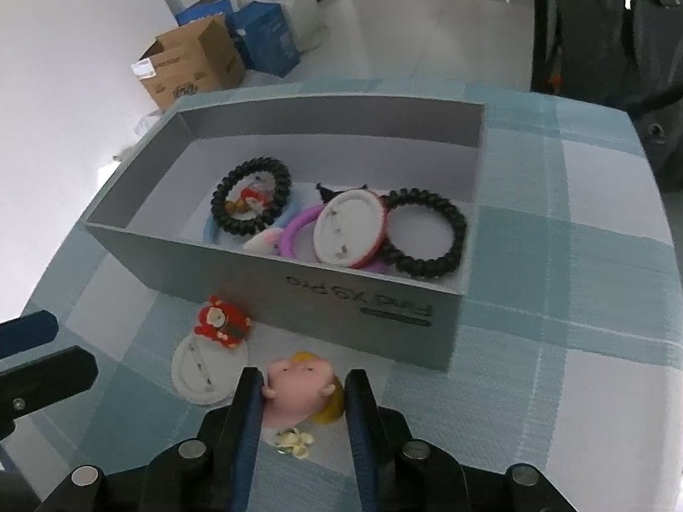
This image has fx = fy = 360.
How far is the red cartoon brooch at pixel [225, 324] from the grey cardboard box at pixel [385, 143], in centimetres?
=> Close to 11.6 centimetres.
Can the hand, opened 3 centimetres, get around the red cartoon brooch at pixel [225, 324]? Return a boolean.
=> true
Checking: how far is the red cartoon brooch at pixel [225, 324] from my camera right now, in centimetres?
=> The red cartoon brooch at pixel [225, 324] sits about 16.0 centimetres away.
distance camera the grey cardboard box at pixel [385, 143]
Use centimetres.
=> The depth is 16.8 centimetres.
